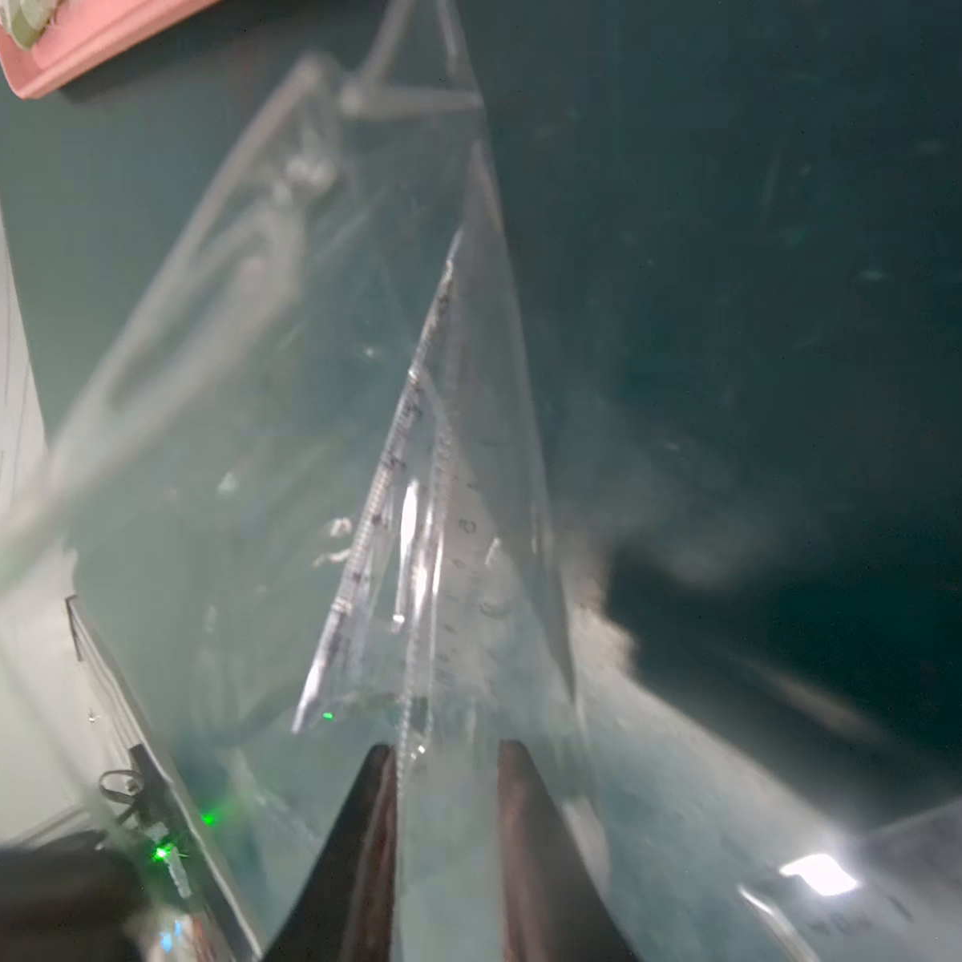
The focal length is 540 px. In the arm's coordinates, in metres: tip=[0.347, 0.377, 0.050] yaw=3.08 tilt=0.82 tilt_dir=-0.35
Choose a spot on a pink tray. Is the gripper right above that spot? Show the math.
Pink tray: at (32, 65)
Spot straight below the gripper: (551, 688)
Offset right in the picture ≈ -0.288 m
Offset up in the picture ≈ 0.183 m
Picture right, in the arm's axes = (cos(yaw), sin(yaw)) = (cos(3.08), sin(3.08)) = (-0.998, 0.062)
Picture up, in the arm's axes = (-sin(yaw), cos(yaw)) = (-0.062, -0.998)
Move = offset right × picture right + offset up × picture up = -0.288 × (-0.998, 0.062) + 0.183 × (-0.062, -0.998) = (0.276, -0.200) m
Target = tip + move = (0.347, 0.377) + (0.276, -0.200) = (0.623, 0.177) m
Length of the move = √(0.276² + (-0.200)²) = 0.341 m
Lined up (within 0.02 m)? 0.341 ≥ 0.02, so no
